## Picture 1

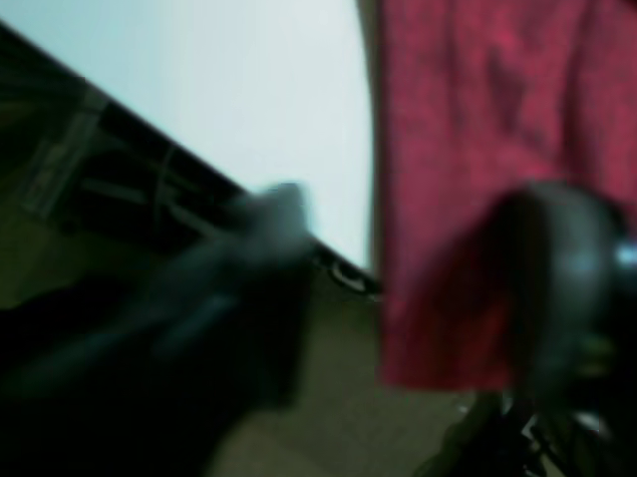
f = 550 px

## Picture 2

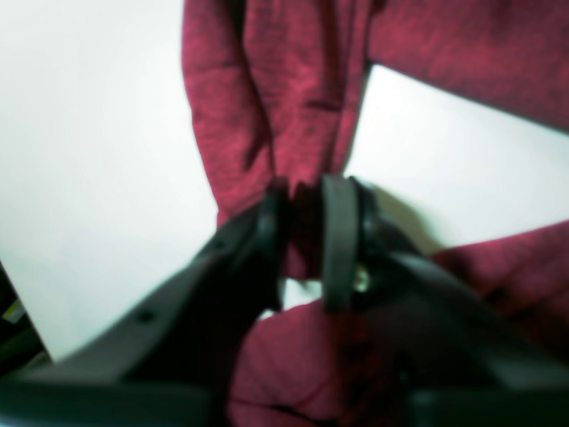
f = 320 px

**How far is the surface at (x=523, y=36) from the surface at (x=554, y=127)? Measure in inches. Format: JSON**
{"estimate_in": 1.0}

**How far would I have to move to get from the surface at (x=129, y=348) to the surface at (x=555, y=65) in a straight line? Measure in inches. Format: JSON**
{"estimate_in": 4.5}

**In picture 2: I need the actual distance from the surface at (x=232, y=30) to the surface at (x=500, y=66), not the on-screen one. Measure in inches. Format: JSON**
{"estimate_in": 3.4}

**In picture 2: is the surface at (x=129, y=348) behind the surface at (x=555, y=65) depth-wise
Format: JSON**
{"estimate": false}

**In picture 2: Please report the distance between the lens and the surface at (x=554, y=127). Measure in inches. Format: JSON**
{"estimate_in": 3.1}

